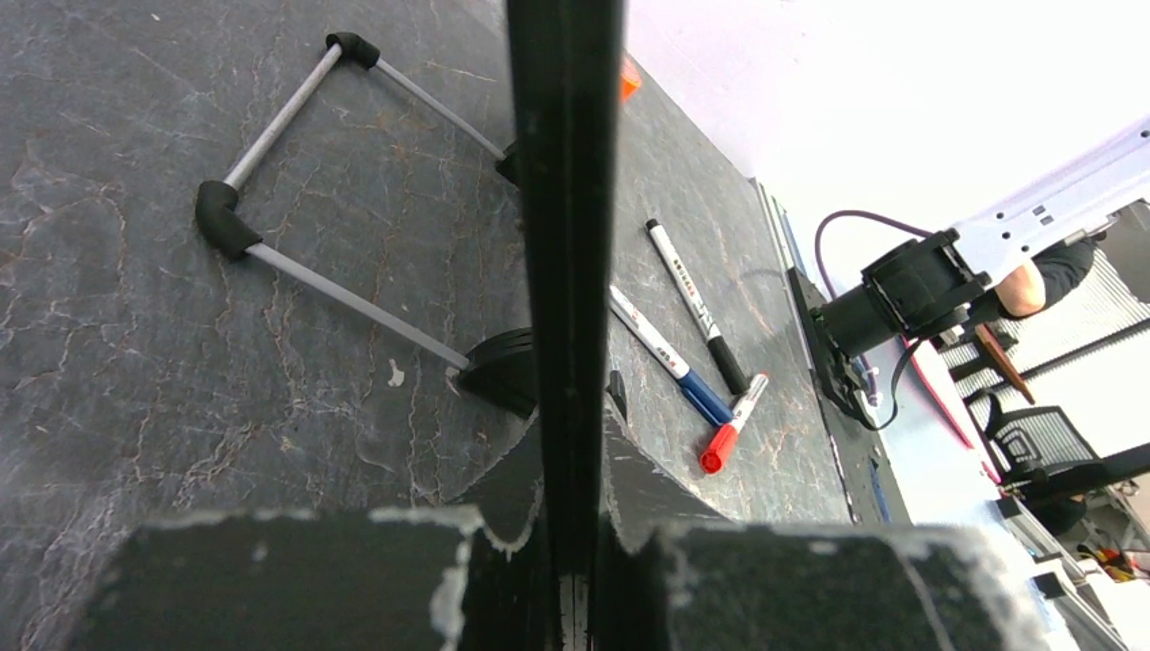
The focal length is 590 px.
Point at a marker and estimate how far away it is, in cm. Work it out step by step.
Location: (716, 345)
Edges: (652, 219), (743, 392)
Span in pixels = √((743 - 652)² + (392 - 219)²) = 195 px
Real span ≈ 13.9 cm
Depth = focal length · real span / span in pixels = 590 · 13.9 / 195 = 42.1 cm
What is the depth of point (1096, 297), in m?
3.80
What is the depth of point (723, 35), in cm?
70.2
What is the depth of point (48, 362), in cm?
13.4
